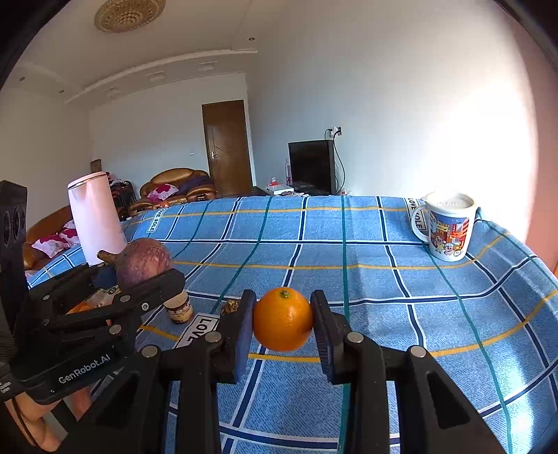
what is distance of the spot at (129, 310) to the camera Maybe 88 millimeters.
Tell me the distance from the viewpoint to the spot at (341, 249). It's about 346 millimeters away.
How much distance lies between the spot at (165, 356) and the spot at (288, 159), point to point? Best guess: 2567 millimeters.
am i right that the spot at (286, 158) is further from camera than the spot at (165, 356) yes
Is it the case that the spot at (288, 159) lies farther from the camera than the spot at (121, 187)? no
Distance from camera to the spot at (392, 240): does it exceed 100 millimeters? yes
